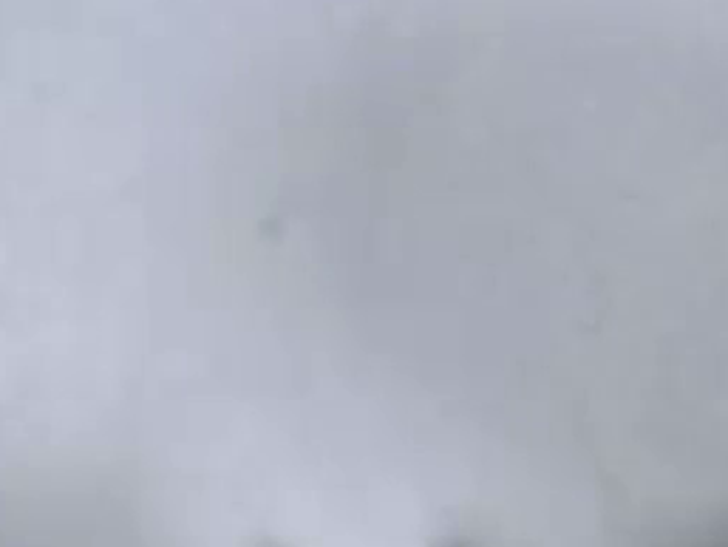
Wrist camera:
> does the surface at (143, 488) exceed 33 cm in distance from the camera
no
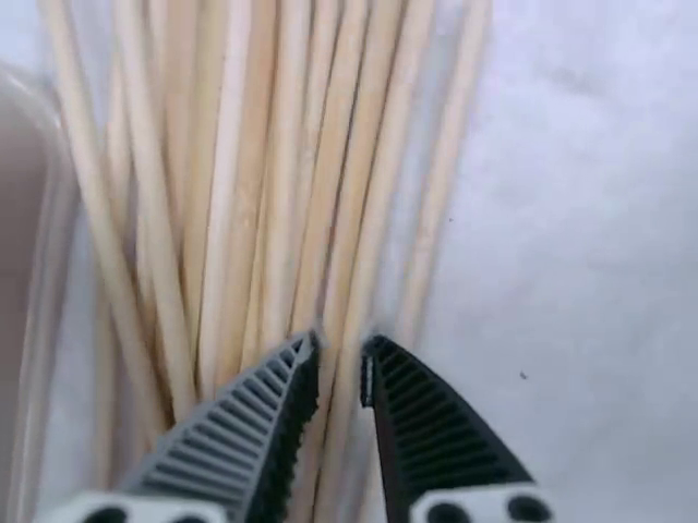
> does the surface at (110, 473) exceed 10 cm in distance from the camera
yes
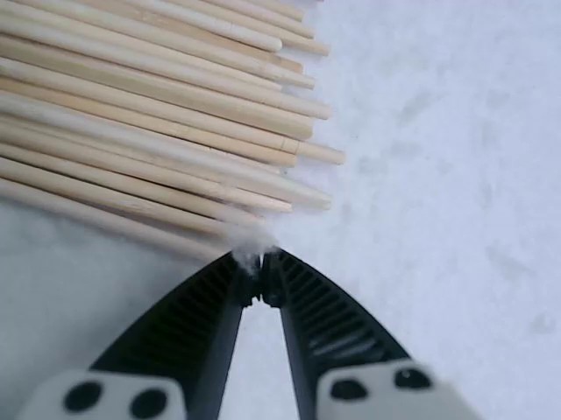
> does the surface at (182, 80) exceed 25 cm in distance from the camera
no
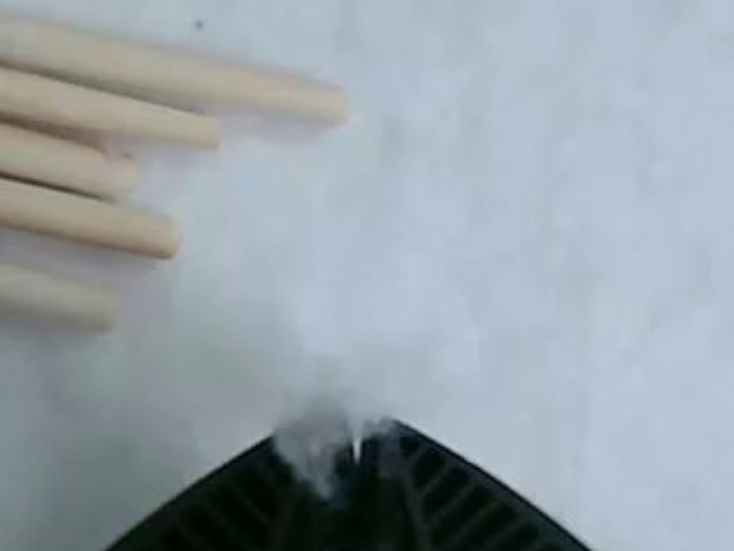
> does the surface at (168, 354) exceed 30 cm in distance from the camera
no
